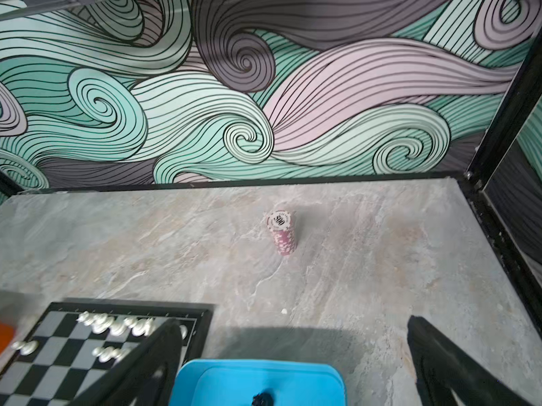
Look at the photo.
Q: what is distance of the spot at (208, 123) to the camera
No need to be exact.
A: 19 inches
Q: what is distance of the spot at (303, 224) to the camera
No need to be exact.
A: 17 inches
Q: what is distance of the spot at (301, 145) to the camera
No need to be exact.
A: 19 inches
